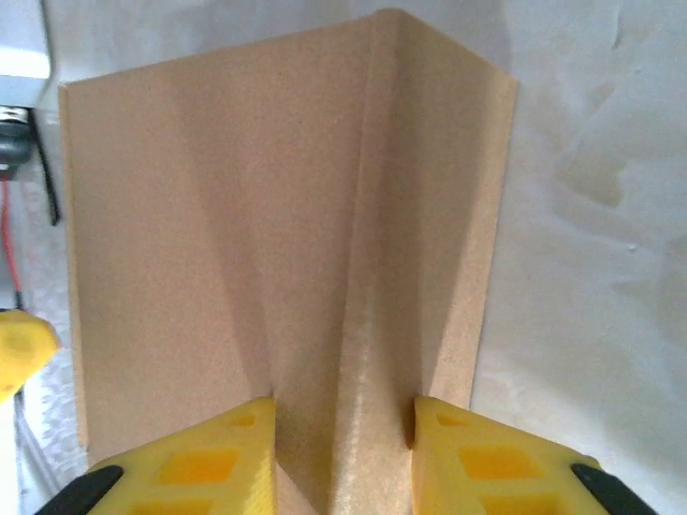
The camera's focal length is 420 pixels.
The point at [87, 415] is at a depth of 6.5 inches.
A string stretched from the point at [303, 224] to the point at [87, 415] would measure 5.6 inches.
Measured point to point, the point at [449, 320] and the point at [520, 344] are 0.9 inches apart.
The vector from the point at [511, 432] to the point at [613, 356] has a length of 1.4 inches.
